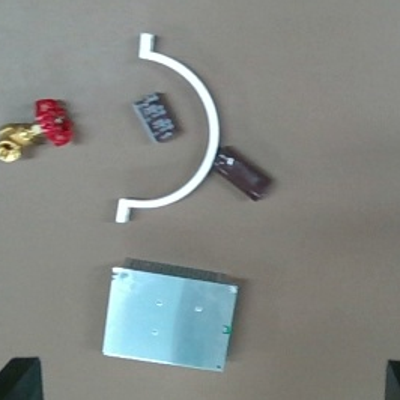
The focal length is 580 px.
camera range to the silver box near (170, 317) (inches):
25
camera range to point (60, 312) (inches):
26
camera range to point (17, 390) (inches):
6
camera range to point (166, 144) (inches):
25
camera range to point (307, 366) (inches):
26
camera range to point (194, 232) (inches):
25
